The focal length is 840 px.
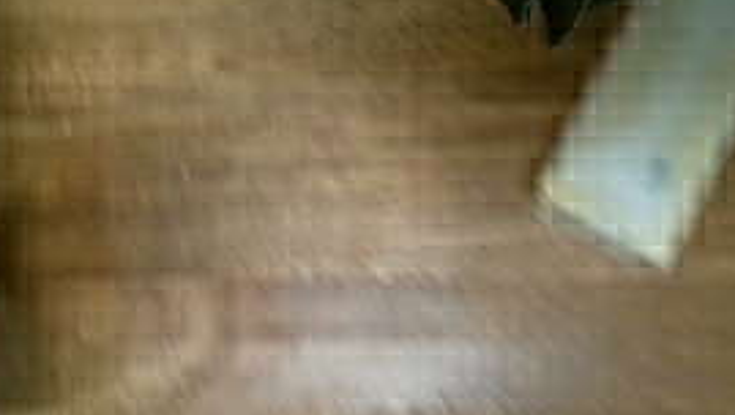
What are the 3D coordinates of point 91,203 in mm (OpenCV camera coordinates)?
(-76, -1, 232)

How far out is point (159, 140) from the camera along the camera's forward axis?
23.3 centimetres

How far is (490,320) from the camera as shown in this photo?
222mm

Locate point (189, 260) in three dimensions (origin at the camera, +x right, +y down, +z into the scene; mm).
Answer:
(-48, 14, 229)

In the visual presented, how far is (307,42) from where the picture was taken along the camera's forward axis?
0.232m

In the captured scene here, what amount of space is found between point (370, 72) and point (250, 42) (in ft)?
0.114

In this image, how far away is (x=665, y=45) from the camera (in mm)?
192

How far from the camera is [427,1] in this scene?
0.755 feet

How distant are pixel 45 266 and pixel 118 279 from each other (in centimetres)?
2.1

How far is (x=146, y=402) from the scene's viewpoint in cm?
22.6

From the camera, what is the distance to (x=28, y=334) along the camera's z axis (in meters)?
0.230

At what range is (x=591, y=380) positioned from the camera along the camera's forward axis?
0.718 ft

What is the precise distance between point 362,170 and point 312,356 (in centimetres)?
5.1

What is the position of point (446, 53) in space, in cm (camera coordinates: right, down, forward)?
(2.2, -4.2, 22.8)

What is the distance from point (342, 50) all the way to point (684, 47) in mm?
89

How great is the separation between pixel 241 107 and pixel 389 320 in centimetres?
7.1

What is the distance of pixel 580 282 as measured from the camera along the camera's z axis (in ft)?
0.726

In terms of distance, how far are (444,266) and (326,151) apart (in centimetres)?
4.4
